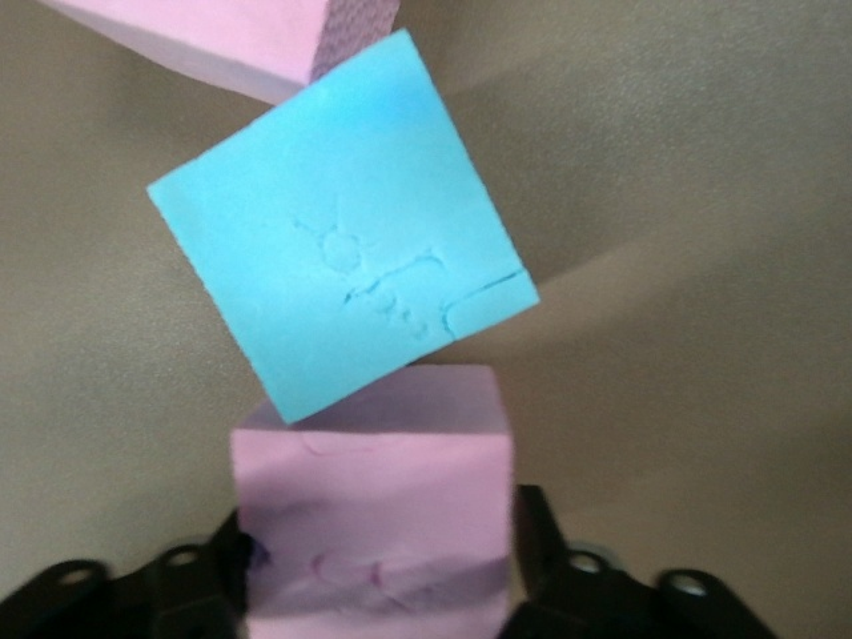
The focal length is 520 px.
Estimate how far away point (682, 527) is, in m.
0.175
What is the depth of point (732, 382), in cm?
16.4
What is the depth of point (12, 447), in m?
0.185
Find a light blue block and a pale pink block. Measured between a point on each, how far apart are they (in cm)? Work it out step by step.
Light blue block: pixel (338, 229), depth ≈ 10.5 cm
Pale pink block: pixel (374, 502), depth ≈ 11.4 cm
Gap in the image plane ≈ 5.9 cm
Depth gap = 11.4 - 10.5 = 0.9 cm
Total distance = √(gap in the image plane² + depth gap²) = √(5.9² + 0.9²) = 6.0 cm
